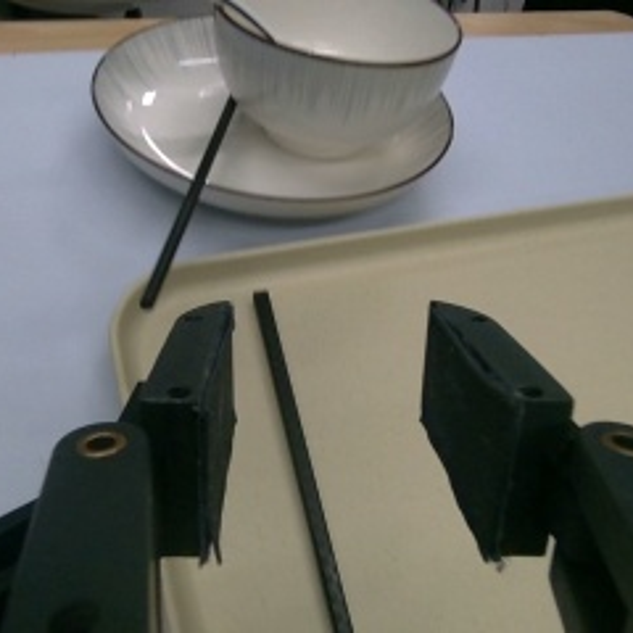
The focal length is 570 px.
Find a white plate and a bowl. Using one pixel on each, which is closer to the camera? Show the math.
White plate: pixel (162, 93), depth ≈ 31.5 cm
Bowl: pixel (336, 64), depth ≈ 22.7 cm
Depths: 22.7 < 31.5
Closer: bowl
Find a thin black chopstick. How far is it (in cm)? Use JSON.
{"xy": [265, 317], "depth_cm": 22.0}
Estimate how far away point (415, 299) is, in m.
0.24
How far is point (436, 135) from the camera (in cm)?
28.6
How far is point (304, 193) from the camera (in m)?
0.27
